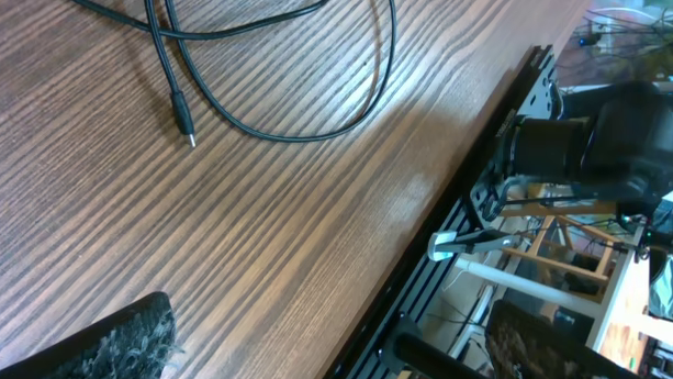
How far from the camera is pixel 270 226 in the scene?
9.17 inches

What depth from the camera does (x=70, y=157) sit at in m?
0.157

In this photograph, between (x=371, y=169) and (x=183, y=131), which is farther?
(x=371, y=169)

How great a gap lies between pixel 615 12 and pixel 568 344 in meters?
2.440

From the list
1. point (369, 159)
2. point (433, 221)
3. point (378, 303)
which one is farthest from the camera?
point (433, 221)

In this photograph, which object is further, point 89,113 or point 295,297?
point 295,297

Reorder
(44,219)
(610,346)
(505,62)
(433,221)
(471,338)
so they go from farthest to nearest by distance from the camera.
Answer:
(471,338), (610,346), (505,62), (433,221), (44,219)

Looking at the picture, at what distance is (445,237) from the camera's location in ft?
1.086

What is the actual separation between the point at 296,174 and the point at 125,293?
0.390 feet

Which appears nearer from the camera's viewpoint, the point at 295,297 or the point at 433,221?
the point at 295,297

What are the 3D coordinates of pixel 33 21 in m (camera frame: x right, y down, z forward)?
(-0.122, -0.067, 0.141)

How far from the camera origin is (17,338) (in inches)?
6.14

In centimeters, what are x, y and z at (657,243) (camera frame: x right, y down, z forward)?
(115.3, 19.4, 127.1)

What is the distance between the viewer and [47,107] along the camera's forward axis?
0.148 metres

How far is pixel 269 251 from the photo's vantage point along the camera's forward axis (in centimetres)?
23.6

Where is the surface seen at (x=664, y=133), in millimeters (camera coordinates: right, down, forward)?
(259, -44, 278)

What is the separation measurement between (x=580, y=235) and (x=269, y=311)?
8.198 ft

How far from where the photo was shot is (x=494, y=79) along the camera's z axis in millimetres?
390

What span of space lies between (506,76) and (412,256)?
0.243 meters

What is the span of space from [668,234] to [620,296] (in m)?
0.306

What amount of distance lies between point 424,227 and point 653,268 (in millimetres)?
1898

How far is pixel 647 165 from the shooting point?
11.09 inches

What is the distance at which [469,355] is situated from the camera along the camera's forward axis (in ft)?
7.611
